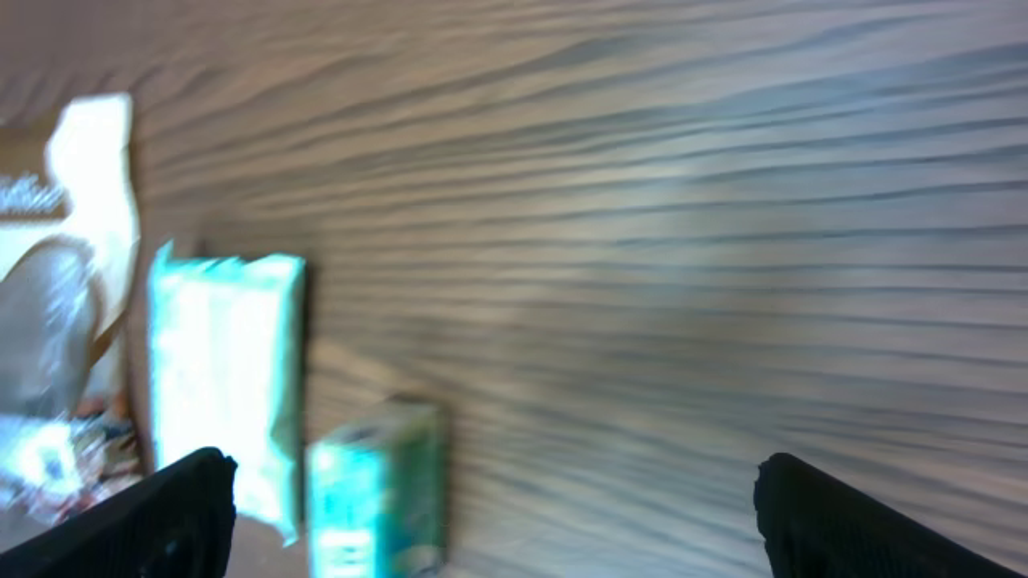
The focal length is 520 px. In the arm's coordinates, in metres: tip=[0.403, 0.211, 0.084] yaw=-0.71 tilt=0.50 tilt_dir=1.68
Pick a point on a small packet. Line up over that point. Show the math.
Small packet: at (69, 227)
Going straight down, the gripper lands at: (609, 367)
Offset right in the image ≈ -0.283 m
Offset up in the image ≈ 0.049 m
Image right, in the arm's axes = (cos(yaw), sin(yaw)) = (cos(-0.71), sin(-0.71)) = (0.758, -0.652)
Image up, in the arm's axes = (-sin(yaw), cos(yaw)) = (0.652, 0.758)
Move = offset right × image right + offset up × image up = -0.283 × (0.758, -0.652) + 0.049 × (0.652, 0.758) = (-0.183, 0.222) m
New position = tip + move = (0.403, 0.211) + (-0.183, 0.222) = (0.220, 0.433) m
Distance to move = √((-0.183)² + 0.222²) = 0.288 m
Lined up to begin with (within 0.02 m)? 0.288 ≥ 0.02, so no
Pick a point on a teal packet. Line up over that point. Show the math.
Teal packet: at (227, 302)
Going straight down, the gripper lands at: (609, 367)
Offset right in the image ≈ -0.152 m
Offset up in the image ≈ 0.017 m
Image right, in the arm's axes = (cos(yaw), sin(yaw)) = (cos(-0.71), sin(-0.71)) = (0.758, -0.652)
Image up, in the arm's axes = (-sin(yaw), cos(yaw)) = (0.652, 0.758)
Move = offset right × image right + offset up × image up = -0.152 × (0.758, -0.652) + 0.017 × (0.652, 0.758) = (-0.104, 0.112) m
New position = tip + move = (0.403, 0.211) + (-0.104, 0.112) = (0.299, 0.323) m
Distance to move = √((-0.104)² + 0.112²) = 0.153 m
Lined up to begin with (within 0.02 m)? 0.153 ≥ 0.02, so no
